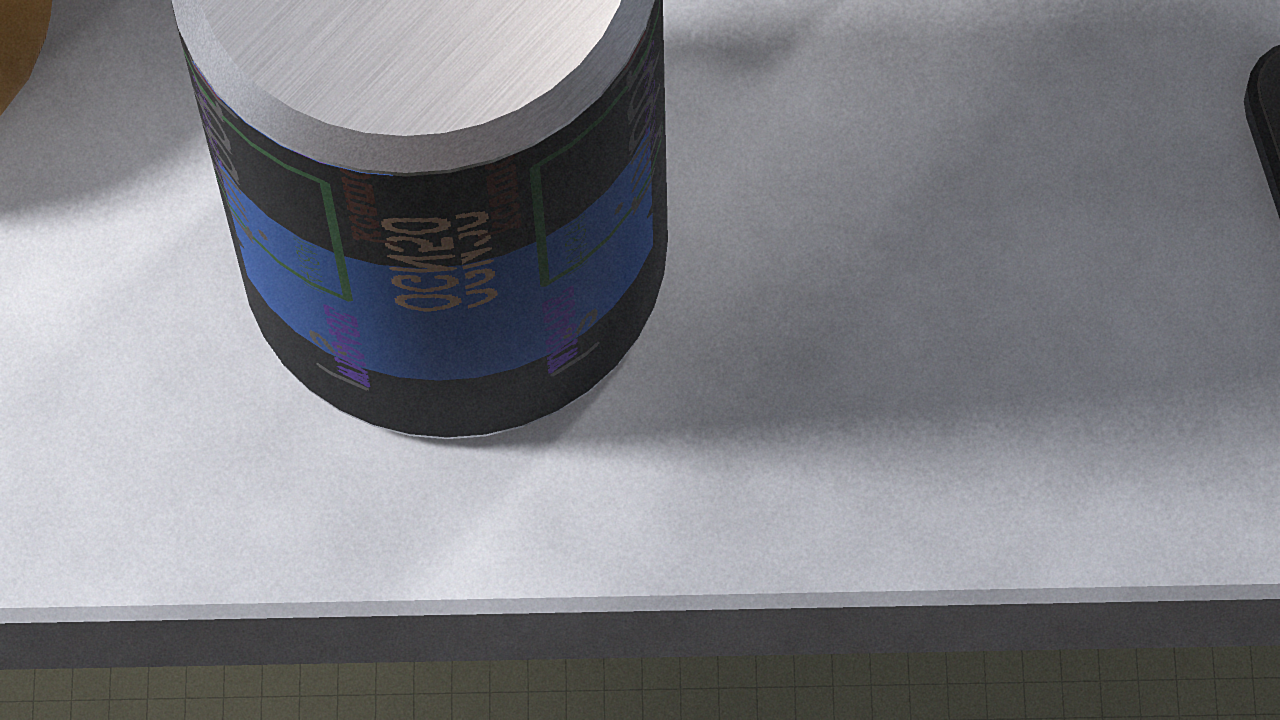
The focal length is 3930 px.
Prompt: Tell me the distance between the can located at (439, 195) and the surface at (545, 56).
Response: 26 millimetres

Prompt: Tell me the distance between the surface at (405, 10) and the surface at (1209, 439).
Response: 172 millimetres

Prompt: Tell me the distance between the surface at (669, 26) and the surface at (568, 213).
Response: 107 millimetres

